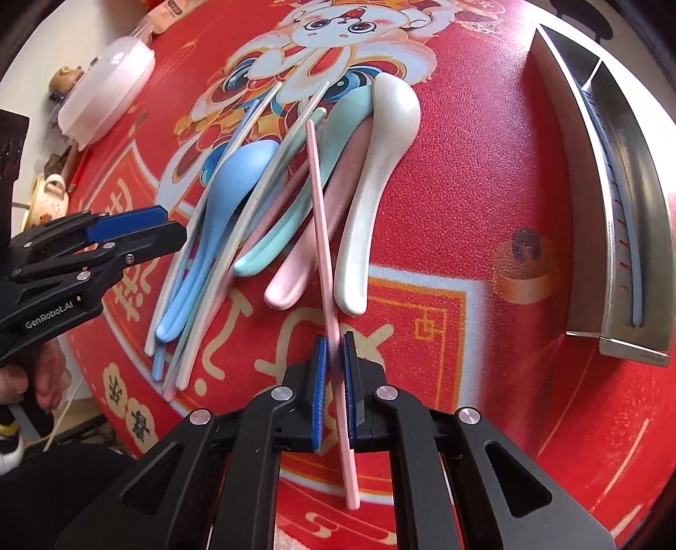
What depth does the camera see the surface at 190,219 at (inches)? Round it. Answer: 6 in
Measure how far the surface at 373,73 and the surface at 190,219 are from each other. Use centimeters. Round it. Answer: 17 cm
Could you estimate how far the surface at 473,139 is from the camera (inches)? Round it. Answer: 5 in
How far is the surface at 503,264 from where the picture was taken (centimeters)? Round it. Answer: 12 cm
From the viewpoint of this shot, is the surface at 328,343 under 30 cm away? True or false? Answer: true
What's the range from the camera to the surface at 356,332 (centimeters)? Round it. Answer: 13 cm
